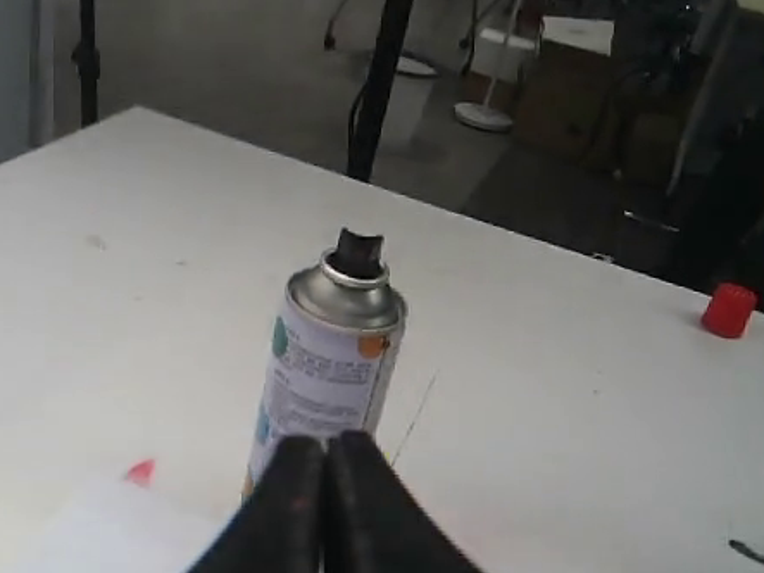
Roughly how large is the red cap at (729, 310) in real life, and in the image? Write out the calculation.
Actual span ≈ 4.6 cm
Edges: (717, 336), (741, 286)
Span in pixels = √((741 − 717)² + (336 − 286)²) = 55 px
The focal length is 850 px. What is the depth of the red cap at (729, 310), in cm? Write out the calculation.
Depth = focal length × actual span / span in pixels = 850 × 4.6 / 55 = 71.1 cm
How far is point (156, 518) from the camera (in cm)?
44.0
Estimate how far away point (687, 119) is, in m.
3.22
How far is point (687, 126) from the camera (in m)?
3.18
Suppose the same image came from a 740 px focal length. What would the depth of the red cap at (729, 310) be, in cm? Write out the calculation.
Depth = focal length × actual span / span in pixels = 740 × 4.6 / 55 = 61.9 cm
